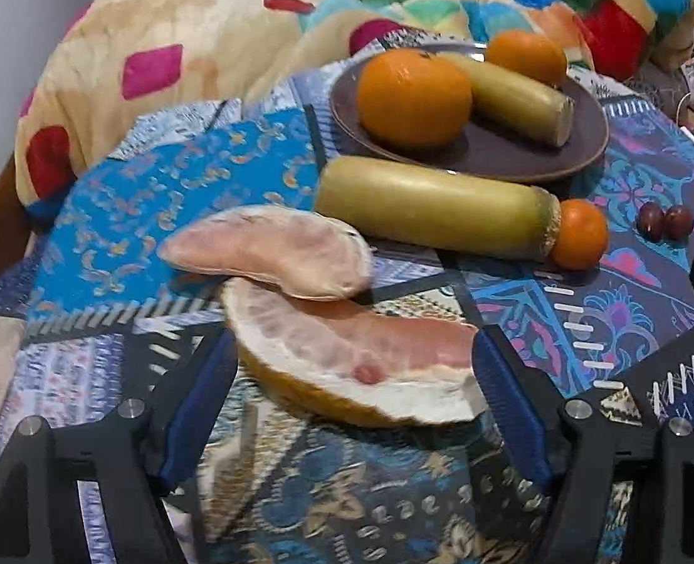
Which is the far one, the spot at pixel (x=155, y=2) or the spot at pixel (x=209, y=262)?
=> It's the spot at pixel (x=155, y=2).
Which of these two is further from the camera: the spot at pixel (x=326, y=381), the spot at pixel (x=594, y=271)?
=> The spot at pixel (x=594, y=271) sits farther back.
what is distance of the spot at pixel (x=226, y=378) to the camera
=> 10.5 cm or so.
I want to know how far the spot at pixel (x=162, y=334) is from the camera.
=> It's 16.6 cm away.
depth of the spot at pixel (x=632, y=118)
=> Maybe 23.6 cm.
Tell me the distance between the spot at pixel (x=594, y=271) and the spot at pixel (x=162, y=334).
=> Close to 21.0 cm.
